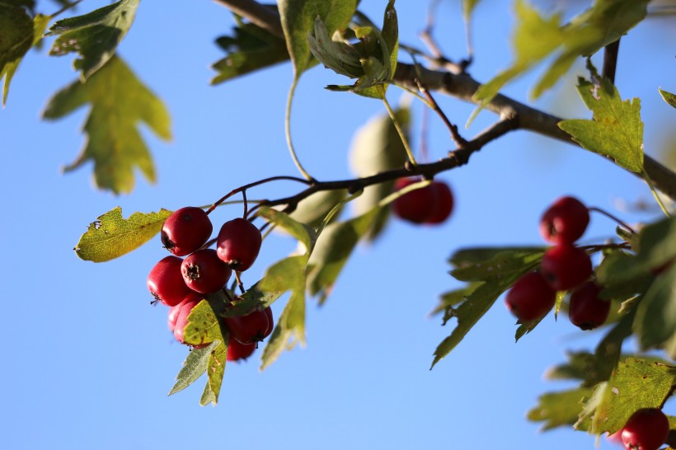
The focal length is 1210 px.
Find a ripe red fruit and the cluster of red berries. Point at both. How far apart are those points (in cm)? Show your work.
Ripe red fruit: pixel (239, 244), depth: about 24.1 cm
Cluster of red berries: pixel (207, 274), depth: about 24.3 cm
Gap across the image: about 0.9 cm
Depth gap = 24.3 - 24.1 = 0.2 cm
Total distance = sqrt(gap across the image^2 + depth gap^2) = sqrt(0.9^2 + 0.2^2) = 0.9 cm
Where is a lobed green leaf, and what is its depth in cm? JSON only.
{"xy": [118, 234], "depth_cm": 25.4}
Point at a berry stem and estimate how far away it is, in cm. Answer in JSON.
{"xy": [612, 217], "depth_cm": 25.5}
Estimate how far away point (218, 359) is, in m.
0.24
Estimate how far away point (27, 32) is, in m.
0.28
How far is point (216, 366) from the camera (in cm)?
24.0
